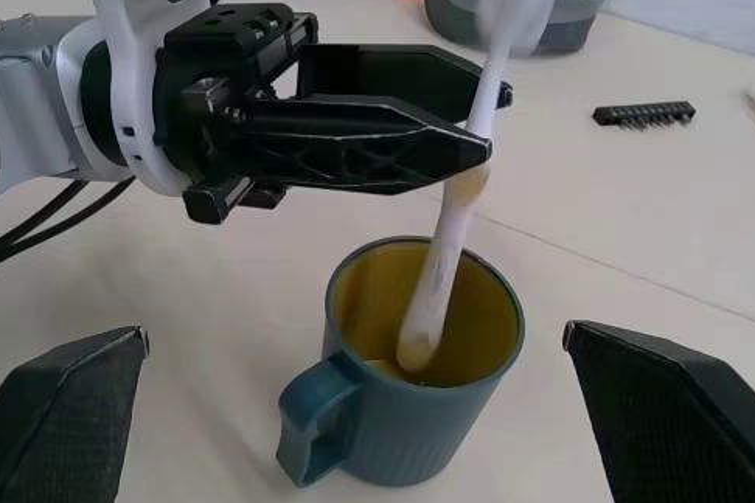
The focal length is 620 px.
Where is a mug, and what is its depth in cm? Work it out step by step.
Pixel: (378, 421)
Opposite edges: (324, 343), (481, 410)
Size in the image = sqrt((481 - 324)**2 + (410 - 343)**2) = 171 px
Physical size ~ 6.6 cm
Distance = focal length * physical size / size in the image = 620 * 6.6 / 171 = 23.9 cm
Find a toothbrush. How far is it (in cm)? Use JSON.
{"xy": [505, 25], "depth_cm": 17.8}
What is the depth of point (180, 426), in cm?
29.9
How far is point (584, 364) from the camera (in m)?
0.099
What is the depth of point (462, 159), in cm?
17.3
